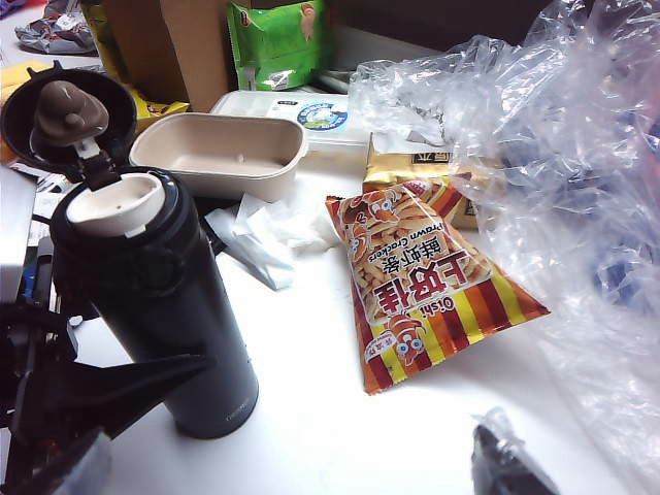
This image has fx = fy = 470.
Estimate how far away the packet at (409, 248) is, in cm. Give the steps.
Physical size ≈ 14.5 cm
Edge pixels: (382, 190), (457, 352)
Apparent size = √((457 - 382)² + (352 - 190)²) = 179 px
Distance from the camera = focal length × physical size / apparent size = 470 × 14.5 / 179 = 38.1 cm
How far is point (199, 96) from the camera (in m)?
0.601
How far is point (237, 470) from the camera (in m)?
0.327
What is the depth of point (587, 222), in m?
0.316
